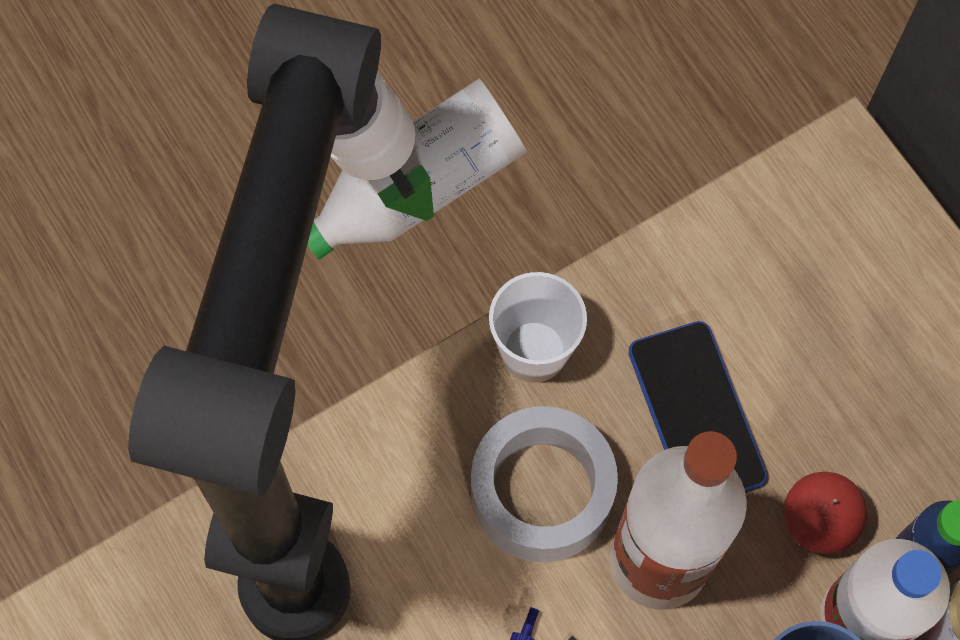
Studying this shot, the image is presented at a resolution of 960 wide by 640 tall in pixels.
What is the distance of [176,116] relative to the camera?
2342mm

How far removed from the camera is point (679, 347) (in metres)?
1.385

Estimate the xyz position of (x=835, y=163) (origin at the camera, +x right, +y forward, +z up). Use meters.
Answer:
(0.292, 1.448, 0.129)

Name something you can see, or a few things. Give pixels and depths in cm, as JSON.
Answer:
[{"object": "phone", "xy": [694, 394], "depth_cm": 137.2}, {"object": "cup", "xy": [537, 324], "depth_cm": 139.5}]

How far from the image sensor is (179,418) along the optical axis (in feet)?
2.841

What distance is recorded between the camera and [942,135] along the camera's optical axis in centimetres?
146.3

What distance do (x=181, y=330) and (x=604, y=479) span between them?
105.2 cm

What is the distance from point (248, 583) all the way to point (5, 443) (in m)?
0.991

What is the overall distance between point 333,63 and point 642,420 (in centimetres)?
44.7

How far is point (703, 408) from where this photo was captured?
1368 millimetres

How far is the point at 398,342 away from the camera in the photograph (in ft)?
7.342

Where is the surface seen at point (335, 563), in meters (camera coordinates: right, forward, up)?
(-0.106, 1.299, -0.179)

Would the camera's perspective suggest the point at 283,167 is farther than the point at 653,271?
No

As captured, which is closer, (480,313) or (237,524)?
(237,524)

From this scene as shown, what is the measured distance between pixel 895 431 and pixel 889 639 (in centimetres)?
20.6

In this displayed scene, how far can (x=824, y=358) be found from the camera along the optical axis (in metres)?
1.391

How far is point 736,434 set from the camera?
1361 mm

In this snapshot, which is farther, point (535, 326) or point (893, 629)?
point (535, 326)
